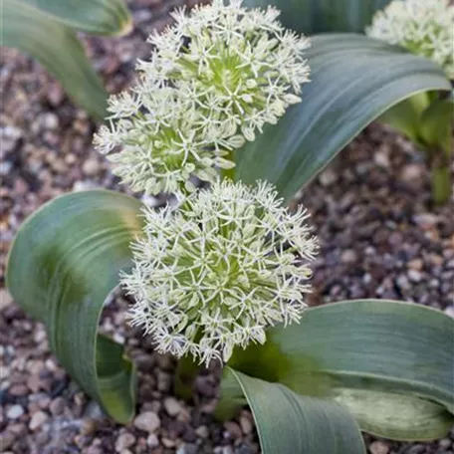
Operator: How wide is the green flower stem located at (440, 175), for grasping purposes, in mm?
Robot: Approximately 10 mm.
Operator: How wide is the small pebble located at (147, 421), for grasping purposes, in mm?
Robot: Approximately 13 mm.
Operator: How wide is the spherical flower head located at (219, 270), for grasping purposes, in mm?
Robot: Approximately 89 mm.
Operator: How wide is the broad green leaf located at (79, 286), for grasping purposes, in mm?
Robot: Approximately 57 mm.
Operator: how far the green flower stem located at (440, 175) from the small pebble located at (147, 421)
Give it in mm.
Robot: Approximately 232 mm.
